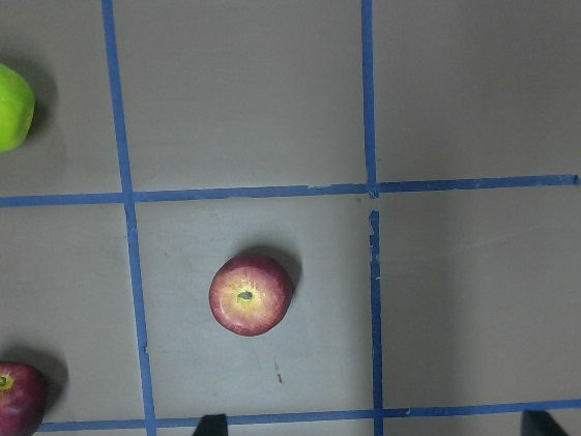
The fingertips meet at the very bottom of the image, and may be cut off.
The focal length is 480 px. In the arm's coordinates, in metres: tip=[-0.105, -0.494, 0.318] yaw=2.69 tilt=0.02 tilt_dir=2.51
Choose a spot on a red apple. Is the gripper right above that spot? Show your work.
Red apple: at (252, 287)
Where the gripper would land: (341, 269)
Error right in the image ≈ -0.081 m
Error up in the image ≈ -0.004 m
Image right, in the arm's axes = (cos(yaw), sin(yaw)) = (cos(2.69), sin(2.69)) = (-0.900, 0.436)
Image up, in the arm's axes = (-sin(yaw), cos(yaw)) = (-0.436, -0.900)
Move = error right · image right + error up · image up = -0.081 · (-0.900, 0.436) + (-0.004) · (-0.436, -0.900) = (0.075, -0.032) m
New position = tip + move = (-0.105, -0.494) + (0.075, -0.032) = (-0.030, -0.526) m
Distance to move = √(0.075² + (-0.032)²) = 0.082 m
Lined up (within 0.02 m)? 0.082 ≥ 0.02, so no
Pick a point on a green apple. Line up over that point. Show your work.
Green apple: at (17, 97)
Where the gripper would land: (341, 269)
Error right in the image ≈ -0.273 m
Error up in the image ≈ 0.164 m
Image right, in the arm's axes = (cos(yaw), sin(yaw)) = (cos(2.69), sin(2.69)) = (-0.900, 0.436)
Image up, in the arm's axes = (-sin(yaw), cos(yaw)) = (-0.436, -0.900)
Move = error right · image right + error up · image up = -0.273 · (-0.900, 0.436) + 0.164 · (-0.436, -0.900) = (0.174, -0.267) m
New position = tip + move = (-0.105, -0.494) + (0.174, -0.267) = (0.069, -0.761) m
Distance to move = √(0.174² + (-0.267)²) = 0.319 m
Already lined up (within 0.02 m)? 0.319 ≥ 0.02, so no
